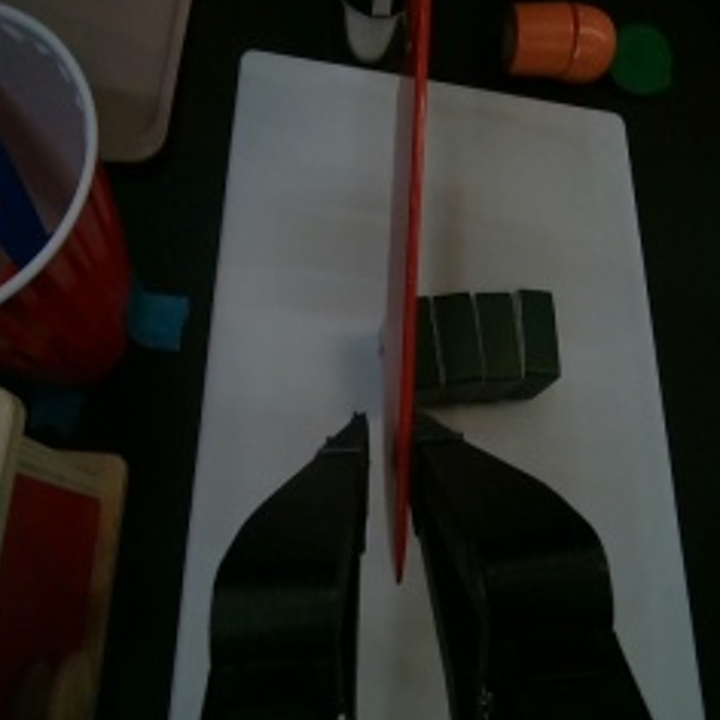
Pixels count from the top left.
Which one's nearer, the sushi roll at pixel (486,343) or the white cutting board at pixel (303,239)?
the sushi roll
Is point (160,236) at a shallower depth than point (462,486)?
nope
Range to point (669,224)?
30.0 centimeters
What's the distance from my viewpoint to point (257,453)?
23.9 centimeters
Need depth of point (404,663) from the camera.
22.0 centimeters
